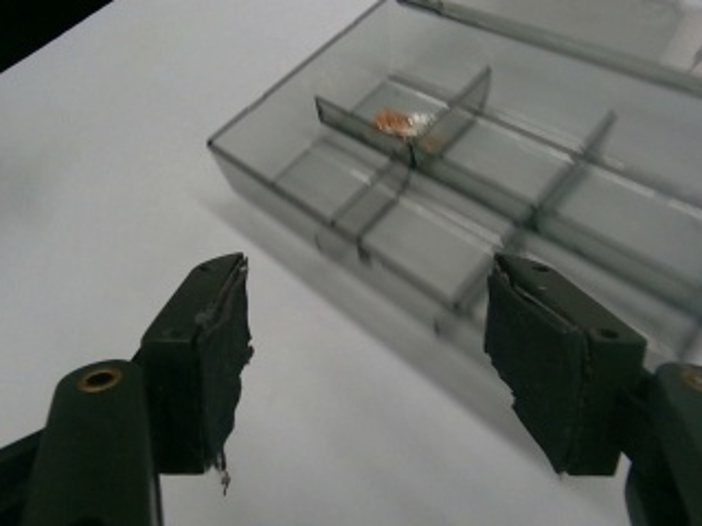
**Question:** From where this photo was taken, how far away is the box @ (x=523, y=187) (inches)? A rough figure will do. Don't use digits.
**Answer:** Nine inches

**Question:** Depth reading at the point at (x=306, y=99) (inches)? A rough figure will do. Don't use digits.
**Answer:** Nine inches

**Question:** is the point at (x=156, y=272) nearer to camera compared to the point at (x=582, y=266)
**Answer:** No

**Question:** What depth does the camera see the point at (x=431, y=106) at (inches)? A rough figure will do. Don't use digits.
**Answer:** Ten inches

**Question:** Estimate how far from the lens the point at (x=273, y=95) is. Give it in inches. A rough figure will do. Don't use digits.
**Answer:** Eight inches

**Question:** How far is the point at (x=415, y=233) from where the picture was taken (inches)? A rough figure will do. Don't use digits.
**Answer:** Eight inches

